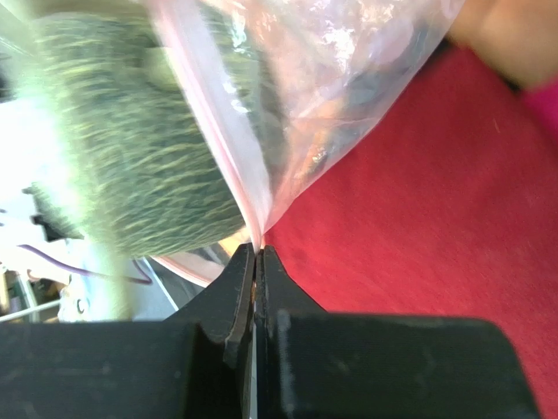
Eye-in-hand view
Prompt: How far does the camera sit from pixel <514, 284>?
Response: Somewhere near 18.4cm.

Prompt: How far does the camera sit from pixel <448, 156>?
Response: Somewhere near 20.1cm.

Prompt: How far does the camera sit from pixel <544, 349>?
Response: Somewhere near 18.1cm.

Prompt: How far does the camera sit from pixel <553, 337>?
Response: Somewhere near 17.7cm.

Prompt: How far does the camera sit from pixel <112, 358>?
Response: Somewhere near 3.1cm.

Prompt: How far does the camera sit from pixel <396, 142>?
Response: Somewhere near 22.2cm.

